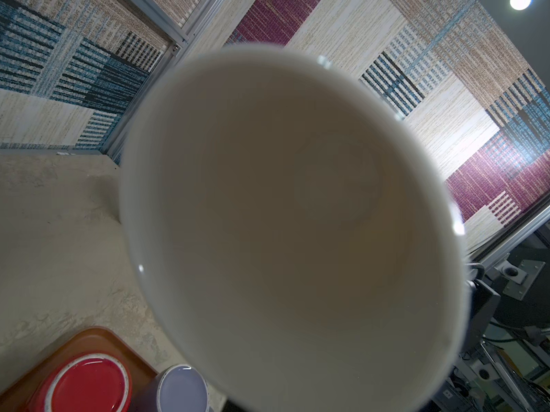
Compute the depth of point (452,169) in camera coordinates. Maybe 24.8 inches.
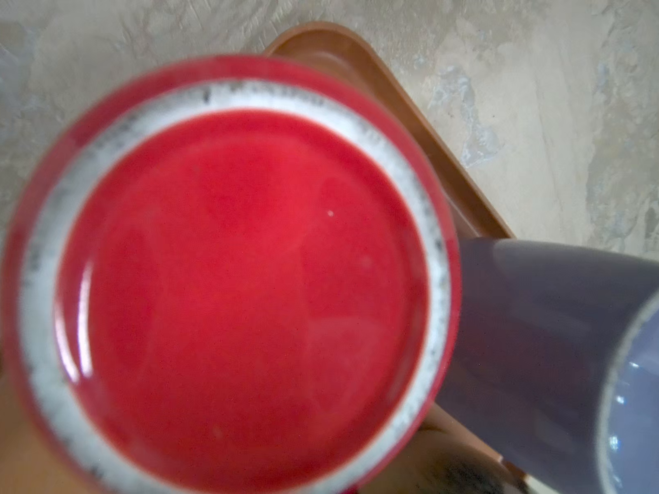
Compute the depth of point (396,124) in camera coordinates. Maybe 6.0 inches.
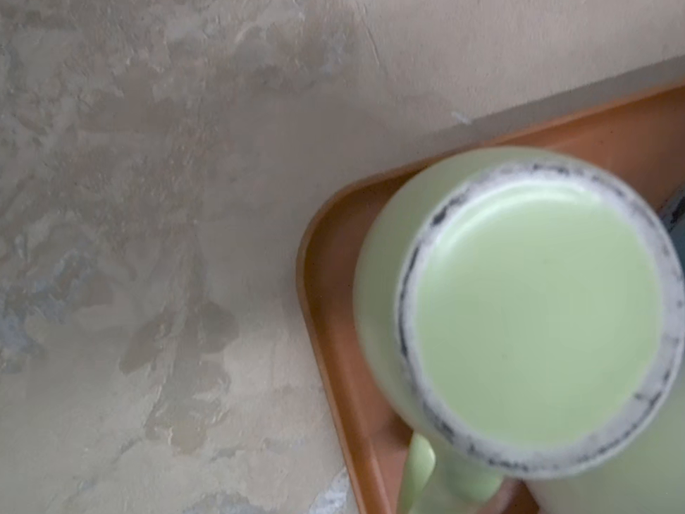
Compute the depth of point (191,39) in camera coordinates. Maybe 8.0 inches.
